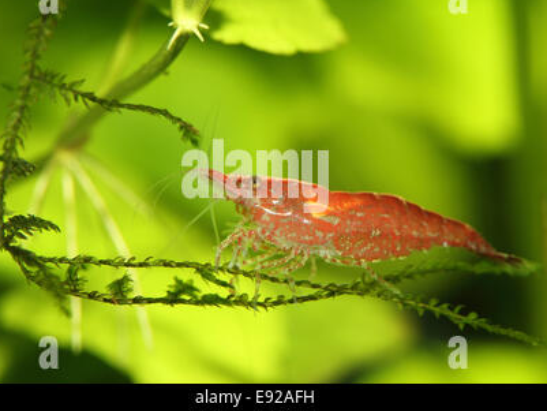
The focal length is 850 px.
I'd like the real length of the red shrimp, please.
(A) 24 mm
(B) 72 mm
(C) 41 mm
(A) 24 mm

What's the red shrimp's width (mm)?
5 mm

